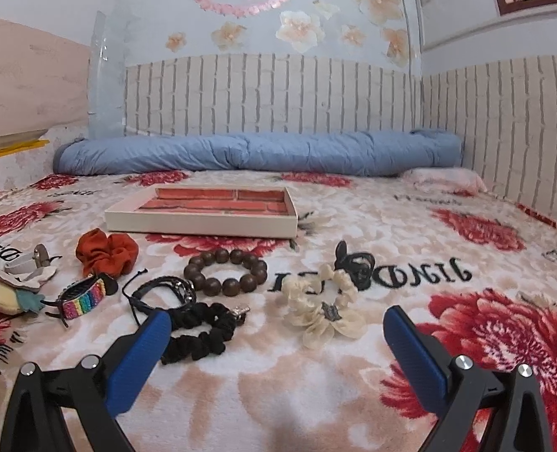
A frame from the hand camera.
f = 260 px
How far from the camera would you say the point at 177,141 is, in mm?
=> 1002 millimeters
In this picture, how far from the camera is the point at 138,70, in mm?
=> 1175 millimeters
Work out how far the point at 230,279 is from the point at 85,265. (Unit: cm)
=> 19.0 centimeters
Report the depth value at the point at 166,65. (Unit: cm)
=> 118.7 centimeters
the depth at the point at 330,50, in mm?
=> 1219 millimeters
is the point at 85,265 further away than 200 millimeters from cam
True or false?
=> True
